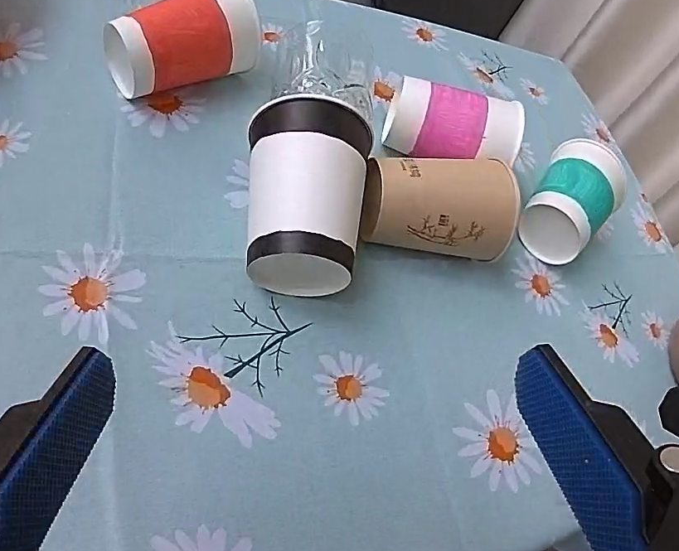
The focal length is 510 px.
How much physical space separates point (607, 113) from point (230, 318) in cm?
110.9

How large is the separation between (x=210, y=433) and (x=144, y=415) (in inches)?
1.29

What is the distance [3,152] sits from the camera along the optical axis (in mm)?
253

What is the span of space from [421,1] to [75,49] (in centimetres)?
108.0

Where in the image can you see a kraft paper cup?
[440,208]

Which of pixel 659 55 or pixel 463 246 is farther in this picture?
pixel 659 55

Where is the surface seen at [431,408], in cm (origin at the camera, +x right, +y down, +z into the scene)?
(5.3, 7.7, 28.5)

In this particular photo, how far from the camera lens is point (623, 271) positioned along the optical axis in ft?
1.392

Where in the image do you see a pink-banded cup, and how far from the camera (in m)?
(453, 117), 0.339 m

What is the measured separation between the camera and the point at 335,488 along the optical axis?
0.242 meters

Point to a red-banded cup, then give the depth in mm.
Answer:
[183,38], 283 mm

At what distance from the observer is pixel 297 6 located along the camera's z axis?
43.6 centimetres

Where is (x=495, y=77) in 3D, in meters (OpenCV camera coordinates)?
(0.171, -0.210, 0.506)

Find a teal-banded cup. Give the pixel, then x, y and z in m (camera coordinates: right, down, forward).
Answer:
[573,200], at (0.172, -0.051, 0.345)

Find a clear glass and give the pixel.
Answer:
[316, 67]

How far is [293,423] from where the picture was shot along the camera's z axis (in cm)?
25.1

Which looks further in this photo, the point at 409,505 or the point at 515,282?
the point at 515,282

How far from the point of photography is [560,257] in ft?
1.206

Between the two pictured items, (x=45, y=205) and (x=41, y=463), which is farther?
(x=45, y=205)

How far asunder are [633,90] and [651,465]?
116.3 centimetres

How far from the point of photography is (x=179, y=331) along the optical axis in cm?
25.1

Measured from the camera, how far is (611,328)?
14.93 inches
